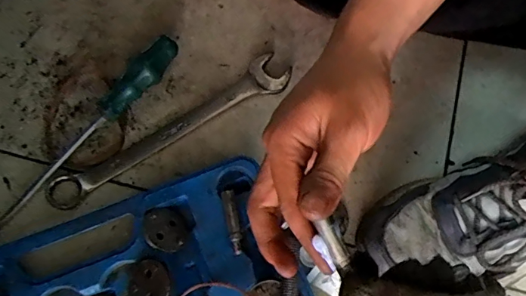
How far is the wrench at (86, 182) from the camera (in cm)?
43.3
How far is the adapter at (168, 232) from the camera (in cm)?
39.0
